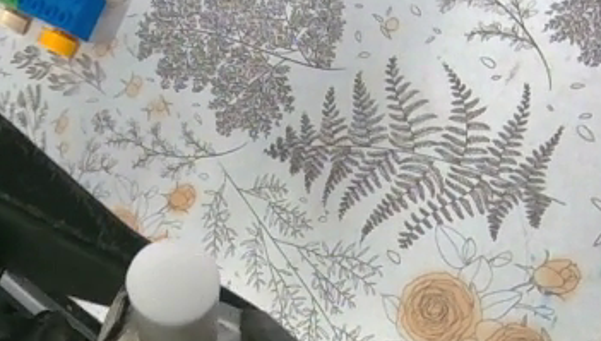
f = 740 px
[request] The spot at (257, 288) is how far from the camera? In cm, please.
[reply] 43.1 centimeters
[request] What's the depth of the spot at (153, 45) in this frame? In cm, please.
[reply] 50.8 centimeters
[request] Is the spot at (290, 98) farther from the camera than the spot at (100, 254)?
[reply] Yes
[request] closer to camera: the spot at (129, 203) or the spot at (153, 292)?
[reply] The spot at (153, 292)
